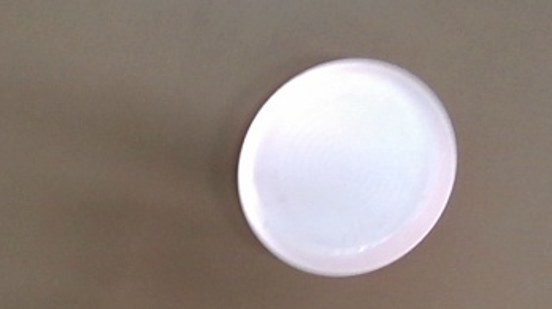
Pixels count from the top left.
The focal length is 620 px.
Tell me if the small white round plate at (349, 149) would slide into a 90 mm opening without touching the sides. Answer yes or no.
No
